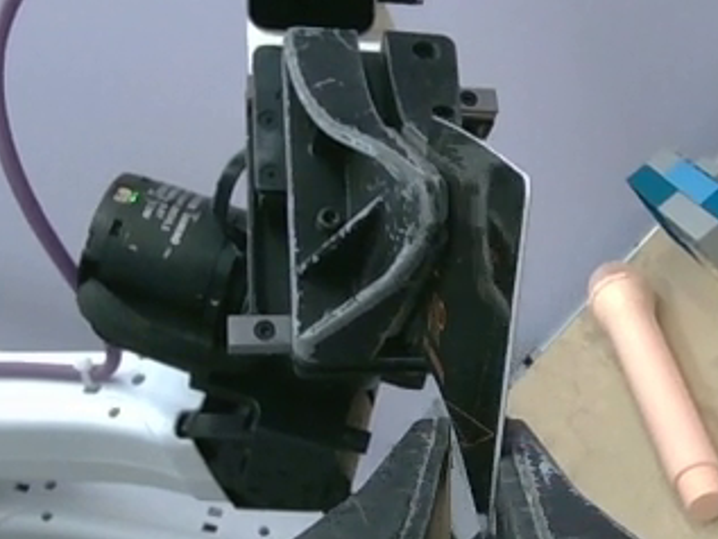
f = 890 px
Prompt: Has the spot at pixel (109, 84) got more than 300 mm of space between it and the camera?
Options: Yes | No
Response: Yes

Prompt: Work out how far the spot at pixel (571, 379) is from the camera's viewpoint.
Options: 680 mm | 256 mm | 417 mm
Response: 680 mm

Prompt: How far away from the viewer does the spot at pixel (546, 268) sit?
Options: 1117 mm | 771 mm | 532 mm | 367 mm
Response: 771 mm

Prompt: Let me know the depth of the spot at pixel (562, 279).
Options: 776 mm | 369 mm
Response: 776 mm

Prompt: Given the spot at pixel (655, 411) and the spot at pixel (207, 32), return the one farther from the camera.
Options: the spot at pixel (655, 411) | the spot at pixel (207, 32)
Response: the spot at pixel (207, 32)

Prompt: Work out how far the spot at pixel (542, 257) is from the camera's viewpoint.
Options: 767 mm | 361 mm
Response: 767 mm

